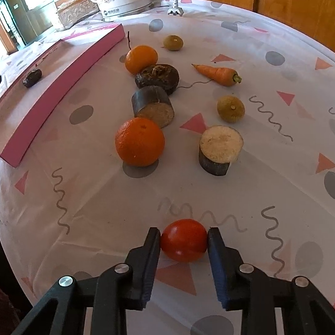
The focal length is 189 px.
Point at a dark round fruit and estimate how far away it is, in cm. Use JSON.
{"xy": [157, 78], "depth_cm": 17.2}
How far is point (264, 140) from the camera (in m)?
0.164
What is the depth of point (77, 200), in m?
0.143
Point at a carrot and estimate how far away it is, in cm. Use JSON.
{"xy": [217, 74], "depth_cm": 18.7}
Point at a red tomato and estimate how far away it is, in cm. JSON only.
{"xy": [183, 240], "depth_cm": 10.9}
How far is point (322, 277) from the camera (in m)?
0.111
